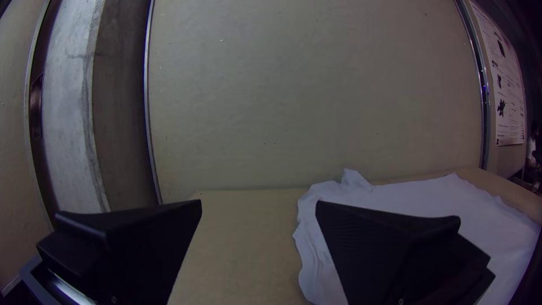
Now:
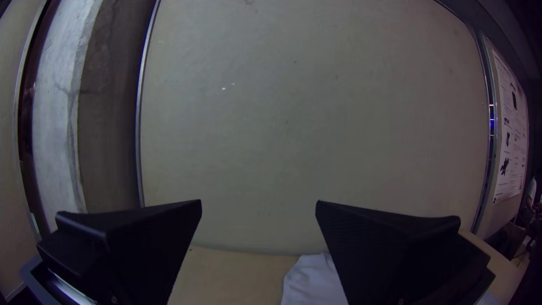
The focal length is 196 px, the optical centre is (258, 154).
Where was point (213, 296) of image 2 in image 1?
[224, 220]
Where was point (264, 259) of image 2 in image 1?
[275, 191]
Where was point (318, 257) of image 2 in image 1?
[329, 183]
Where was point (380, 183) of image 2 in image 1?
[376, 109]
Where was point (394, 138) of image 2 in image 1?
[380, 68]
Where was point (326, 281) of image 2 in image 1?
[341, 200]
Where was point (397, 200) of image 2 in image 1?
[396, 126]
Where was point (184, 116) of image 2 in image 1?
[189, 67]
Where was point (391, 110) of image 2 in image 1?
[372, 45]
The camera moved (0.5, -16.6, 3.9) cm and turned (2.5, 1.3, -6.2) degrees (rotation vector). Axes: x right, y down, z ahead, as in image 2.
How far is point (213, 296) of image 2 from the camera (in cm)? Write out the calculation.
Same point in image 1: (224, 220)
Lens distortion: too large to triangulate
Depth by eye ~ 33.3 cm
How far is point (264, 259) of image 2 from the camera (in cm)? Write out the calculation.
Same point in image 1: (275, 191)
Lens distortion: too large to triangulate
Depth by eye ~ 49.4 cm
